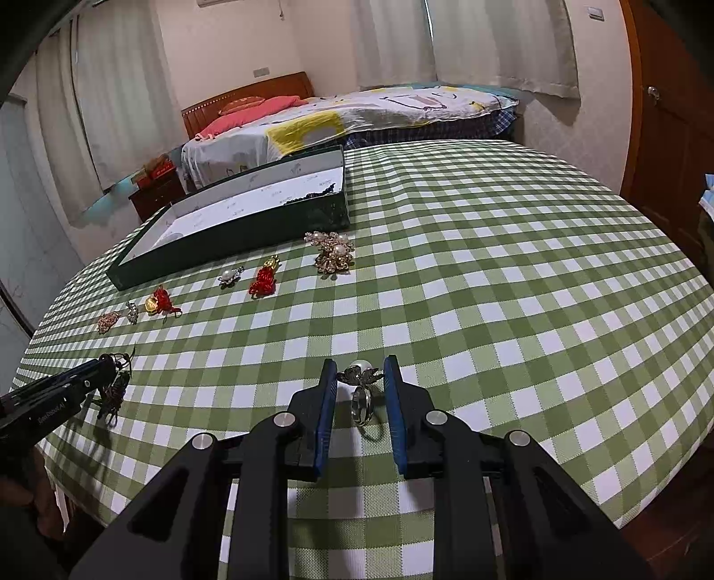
Q1. Say the depth of the round table @ <491, 268>.
A1. About 174 mm.

Q2. How far does the camera sit from the spot at <365, 115>?
A2. About 673 mm.

Q3. Can you tell how far the spot at <248, 448> is from the camera?
A3. About 61 mm.

Q4. Find the distance between the spot at <463, 387> and the round table @ <491, 268>.
A4. About 93 mm.

Q5. What's the z-distance of the spot at <420, 138> from the camera?
A5. About 837 mm.

